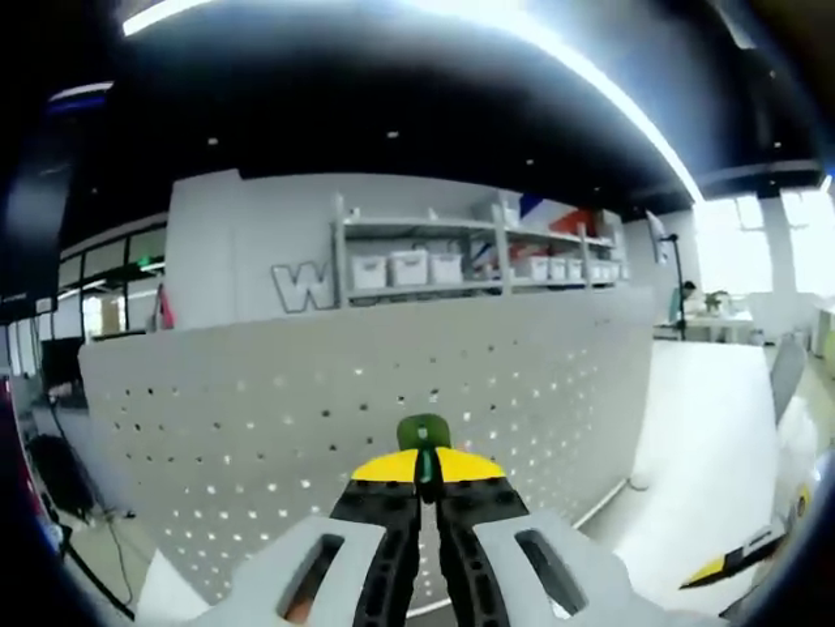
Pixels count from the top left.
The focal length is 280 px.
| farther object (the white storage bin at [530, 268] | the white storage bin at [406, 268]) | the white storage bin at [530, 268] |
